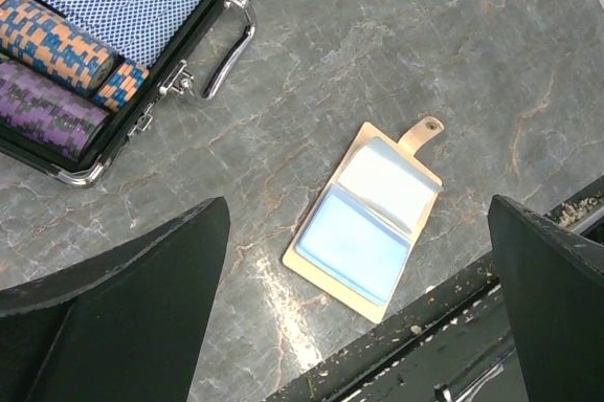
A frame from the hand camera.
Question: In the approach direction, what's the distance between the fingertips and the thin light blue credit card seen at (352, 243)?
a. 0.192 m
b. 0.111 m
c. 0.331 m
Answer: b

